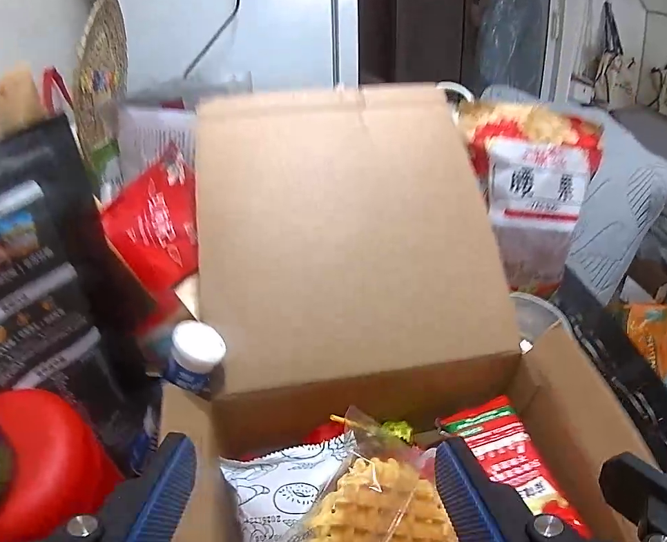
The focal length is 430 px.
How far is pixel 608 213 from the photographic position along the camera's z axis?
552 mm

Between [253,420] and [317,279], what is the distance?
4.24 inches

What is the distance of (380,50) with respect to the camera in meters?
3.382

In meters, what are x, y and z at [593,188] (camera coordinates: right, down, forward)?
(0.421, -0.146, 0.589)

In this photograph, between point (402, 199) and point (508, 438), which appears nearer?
point (508, 438)

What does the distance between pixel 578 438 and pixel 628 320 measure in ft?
4.263

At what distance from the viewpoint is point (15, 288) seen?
0.639 feet

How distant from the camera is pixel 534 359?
28.8cm

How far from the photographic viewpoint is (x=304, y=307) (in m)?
0.288

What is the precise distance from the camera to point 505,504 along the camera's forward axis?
3.16 inches

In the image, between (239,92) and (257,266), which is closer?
(257,266)

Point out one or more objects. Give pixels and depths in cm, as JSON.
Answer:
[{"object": "waffle pack", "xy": [382, 535], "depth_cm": 18.9}]

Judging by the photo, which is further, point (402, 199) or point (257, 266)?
point (402, 199)

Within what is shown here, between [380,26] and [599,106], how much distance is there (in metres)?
2.281

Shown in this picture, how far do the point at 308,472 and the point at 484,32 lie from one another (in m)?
2.167

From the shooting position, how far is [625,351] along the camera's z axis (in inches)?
16.57

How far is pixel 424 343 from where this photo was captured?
290 millimetres

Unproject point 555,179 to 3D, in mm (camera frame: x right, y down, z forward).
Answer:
(226, -100, 386)
